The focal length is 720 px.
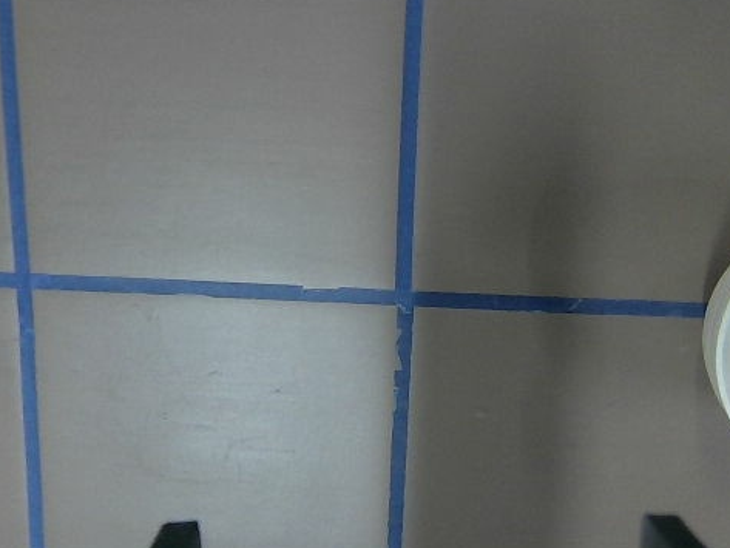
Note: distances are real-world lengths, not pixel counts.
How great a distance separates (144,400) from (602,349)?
0.29 m

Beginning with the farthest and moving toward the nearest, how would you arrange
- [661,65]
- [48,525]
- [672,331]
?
[48,525]
[672,331]
[661,65]

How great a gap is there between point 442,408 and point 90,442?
0.760 feet

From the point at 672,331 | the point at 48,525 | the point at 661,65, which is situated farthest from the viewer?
the point at 48,525

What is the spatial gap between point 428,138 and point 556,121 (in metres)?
0.08

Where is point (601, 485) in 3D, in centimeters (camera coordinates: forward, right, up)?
(46.1, 15.2, -13.6)

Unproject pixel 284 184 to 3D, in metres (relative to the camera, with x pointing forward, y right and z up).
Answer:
(0.435, -0.049, 0.054)

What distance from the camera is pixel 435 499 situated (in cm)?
46.7

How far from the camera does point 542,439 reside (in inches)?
17.98

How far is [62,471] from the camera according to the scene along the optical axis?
1.554 feet

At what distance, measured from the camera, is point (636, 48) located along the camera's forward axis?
41.3 cm

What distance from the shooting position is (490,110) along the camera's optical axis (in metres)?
0.42

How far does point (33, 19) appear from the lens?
0.42 m

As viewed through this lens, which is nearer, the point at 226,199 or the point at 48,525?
the point at 226,199

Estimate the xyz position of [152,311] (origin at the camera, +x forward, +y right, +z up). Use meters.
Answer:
(0.452, -0.135, -0.023)

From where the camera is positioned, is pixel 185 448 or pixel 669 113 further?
pixel 185 448

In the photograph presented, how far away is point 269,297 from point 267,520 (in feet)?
0.50

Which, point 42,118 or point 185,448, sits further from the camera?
point 185,448

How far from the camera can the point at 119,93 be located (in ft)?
1.41

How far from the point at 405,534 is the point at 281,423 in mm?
111

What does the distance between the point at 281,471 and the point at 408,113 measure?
242 millimetres

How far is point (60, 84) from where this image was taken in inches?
16.90

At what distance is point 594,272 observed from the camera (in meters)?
0.44
